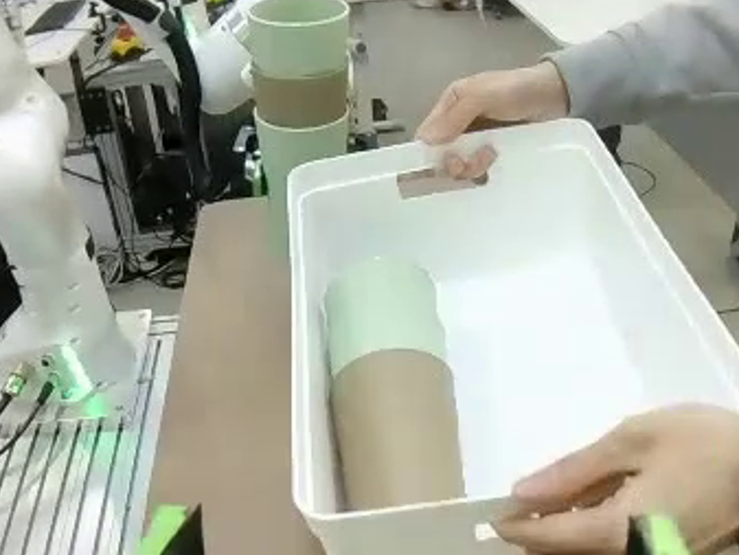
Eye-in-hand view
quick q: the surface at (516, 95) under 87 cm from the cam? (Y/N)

Y

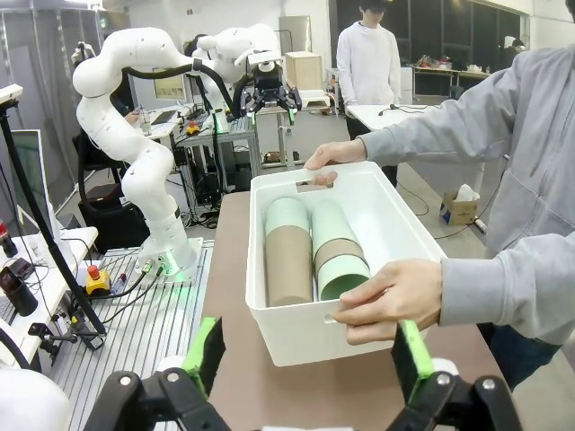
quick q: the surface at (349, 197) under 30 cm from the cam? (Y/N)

N

